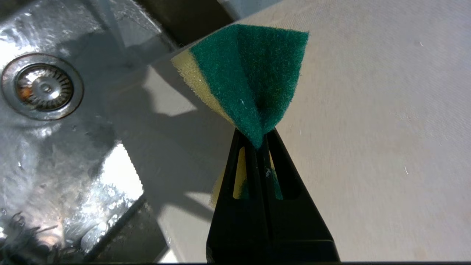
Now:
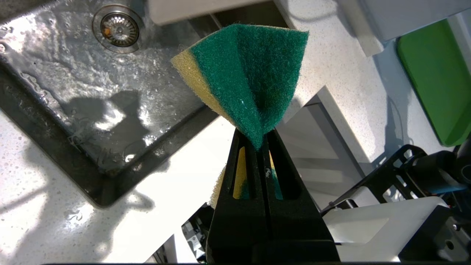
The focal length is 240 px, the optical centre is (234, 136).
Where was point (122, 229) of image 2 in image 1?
out of view
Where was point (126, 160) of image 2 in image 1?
[84, 253]
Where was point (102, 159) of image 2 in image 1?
[52, 260]
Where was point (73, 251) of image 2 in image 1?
out of view
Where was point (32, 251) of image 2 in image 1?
out of view
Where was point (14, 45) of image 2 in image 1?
out of view
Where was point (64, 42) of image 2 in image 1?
out of view
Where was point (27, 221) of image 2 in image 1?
out of view
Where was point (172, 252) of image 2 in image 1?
out of view
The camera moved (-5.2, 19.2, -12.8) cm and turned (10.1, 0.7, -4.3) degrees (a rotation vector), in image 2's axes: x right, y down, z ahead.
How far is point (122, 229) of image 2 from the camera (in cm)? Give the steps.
Same point in image 1: out of view, so can't triangulate
Depth by eye ≈ 36.1 cm
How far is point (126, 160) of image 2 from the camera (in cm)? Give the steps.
Same point in image 1: (84, 253)
Lens distortion: small
With the camera's turn undone = (84, 253) rotated by (-10.1, -0.7, 4.3) degrees = (52, 298)
Parallax in y = 298 - 160 = 138 px
Pixels from centre = 298 - 136 = 162 px
Depth = (focal length × move down - pixels from centre × move ahead) / parallax = (240 × 19.2 - 162 × (-12.8)) / 138 = (4608 - (-2073.6)) / 138 = 6681.6 / 138 = 48.4 cm
